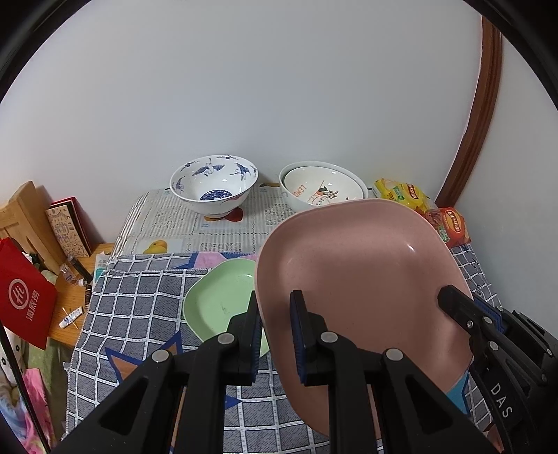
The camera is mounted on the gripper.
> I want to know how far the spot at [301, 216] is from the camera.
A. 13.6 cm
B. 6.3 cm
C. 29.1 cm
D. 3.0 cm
A
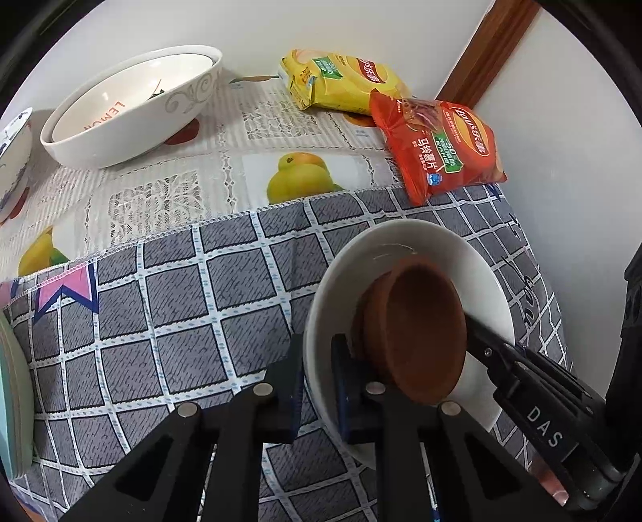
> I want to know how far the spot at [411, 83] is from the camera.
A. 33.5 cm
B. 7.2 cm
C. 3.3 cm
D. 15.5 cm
A
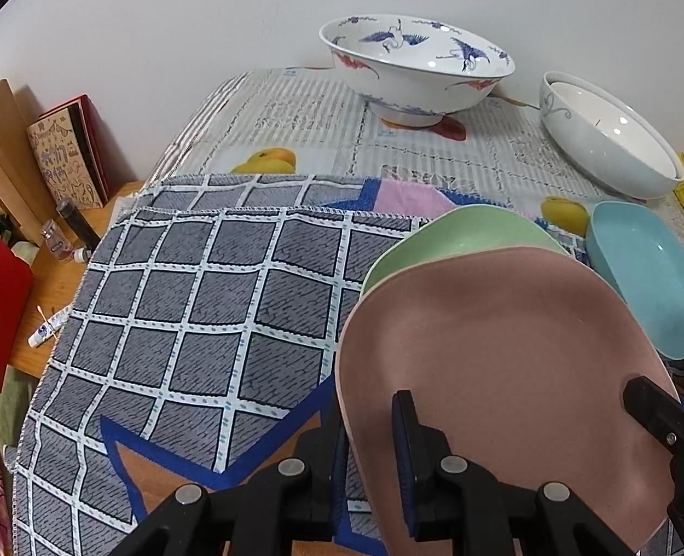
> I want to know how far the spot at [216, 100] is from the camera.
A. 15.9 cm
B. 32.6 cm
B
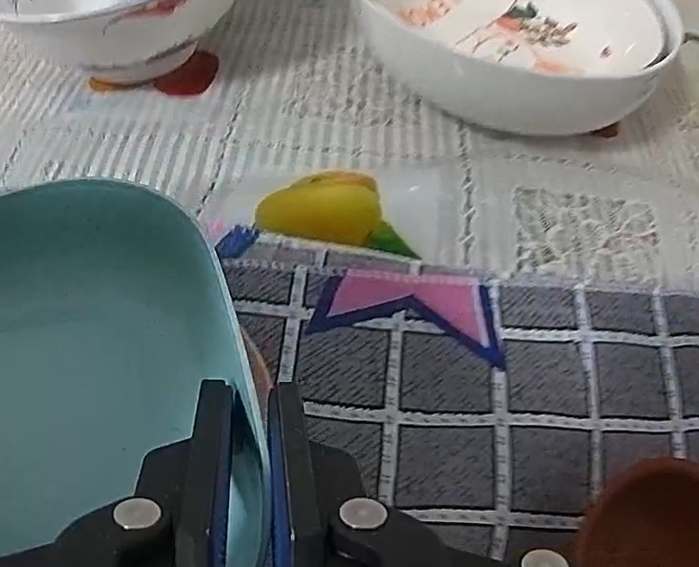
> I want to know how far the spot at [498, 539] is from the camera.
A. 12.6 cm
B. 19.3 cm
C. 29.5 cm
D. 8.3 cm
B
